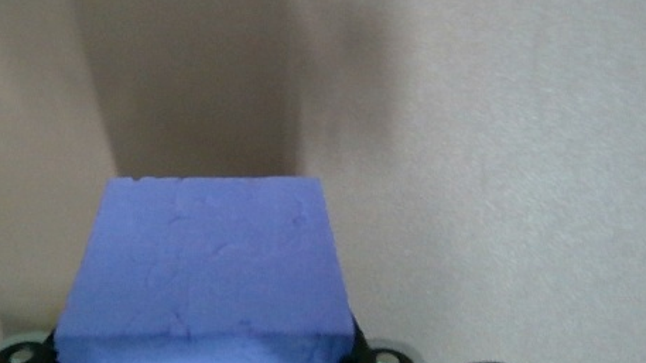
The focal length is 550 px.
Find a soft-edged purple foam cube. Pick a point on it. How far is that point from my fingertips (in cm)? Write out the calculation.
Where the fingertips would meet: at (216, 323), depth ≈ 16.4 cm
Soft-edged purple foam cube: at (204, 335), depth ≈ 10.7 cm
Ahead = object depth - fingertip depth = 10.7 - 16.4 = -5.7 cm
Right of the fingertips ≈ 0.1 cm
Down from the fingertips ≈ -1.9 cm
Total distance = sqrt(ahead^2 + right^2 + down^2) = sqrt((-5.7)^2 + 0.1^2 + (-1.9)^2) = 6.0 cm
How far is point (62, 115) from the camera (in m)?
0.207
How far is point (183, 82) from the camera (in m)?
0.190
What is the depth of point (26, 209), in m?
0.227
